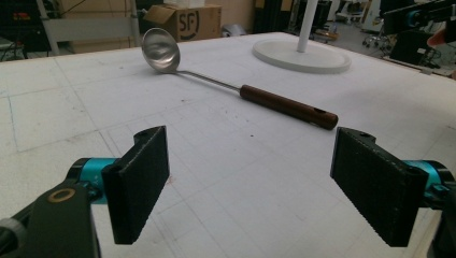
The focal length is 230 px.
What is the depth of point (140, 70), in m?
0.377
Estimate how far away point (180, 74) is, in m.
0.376
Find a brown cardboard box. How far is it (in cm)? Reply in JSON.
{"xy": [191, 24], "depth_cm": 179.3}
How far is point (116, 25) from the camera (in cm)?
179.3
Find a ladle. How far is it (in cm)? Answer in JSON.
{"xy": [160, 48], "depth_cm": 36.7}
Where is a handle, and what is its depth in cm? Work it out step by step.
Pixel: (288, 106)
Edges: (239, 90), (335, 123)
Apparent size = √((335 - 239)² + (123 - 90)²) = 102 px
Physical size ≈ 12.5 cm
Depth = focal length × physical size / apparent size = 230 × 12.5 / 102 = 28.2 cm
